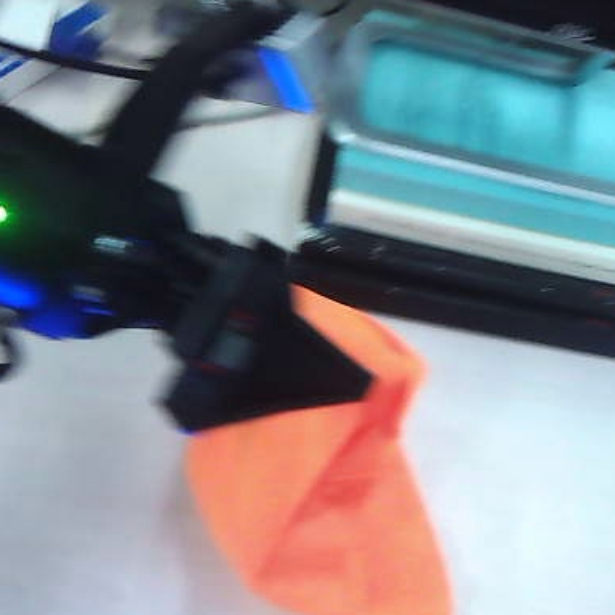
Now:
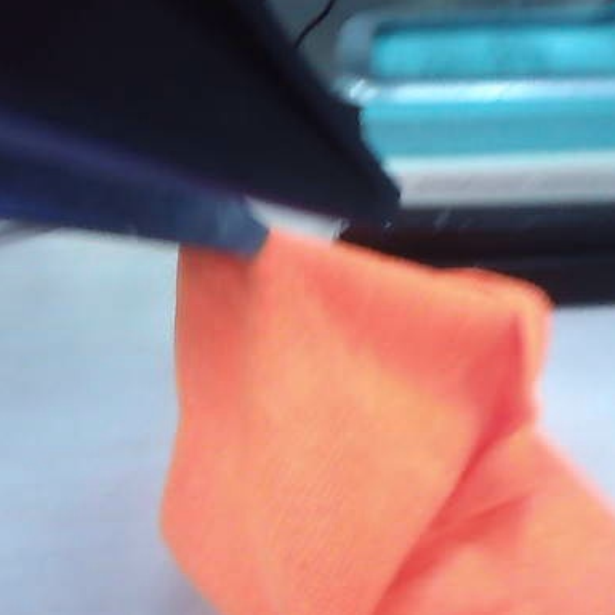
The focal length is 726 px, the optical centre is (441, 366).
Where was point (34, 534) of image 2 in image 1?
[57, 432]
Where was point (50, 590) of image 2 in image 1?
[68, 476]
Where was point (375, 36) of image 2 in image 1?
[371, 50]
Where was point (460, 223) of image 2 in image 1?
[393, 254]
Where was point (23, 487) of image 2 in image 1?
[49, 393]
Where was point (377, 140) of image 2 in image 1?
[346, 176]
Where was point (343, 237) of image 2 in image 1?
[304, 244]
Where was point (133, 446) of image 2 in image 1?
[127, 376]
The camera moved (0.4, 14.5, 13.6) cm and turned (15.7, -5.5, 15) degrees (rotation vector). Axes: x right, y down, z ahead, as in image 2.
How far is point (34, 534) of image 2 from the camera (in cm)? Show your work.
In image 1: (57, 432)
Lens distortion: small
With the camera's turn undone = (57, 432) rotated by (-15.7, 5.5, -15) degrees = (172, 728)
Parallax in y = 728 − 534 = 194 px
Pixels from centre = 728 − 366 = 362 px
Depth = (focal length × move down − pixels from centre × move ahead) / parallax = (726 × 14.5 − 362 × 13.6) / 194 = (10527 − 4923.2) / 194 = 5603.8 / 194 = 28.9 cm
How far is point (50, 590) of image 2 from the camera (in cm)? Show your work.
In image 1: (68, 476)
Lens distortion: small
With the camera's turn undone = (68, 476) rotated by (-15.7, 5.5, -15) degrees = (189, 775)
Parallax in y = 775 − 590 = 185 px
Pixels from centre = 775 − 366 = 409 px
Depth = (focal length × move down − pixels from centre × move ahead) / parallax = (726 × 14.5 − 409 × 13.6) / 185 = (10527 − 5562.4) / 185 = 4964.6 / 185 = 26.8 cm
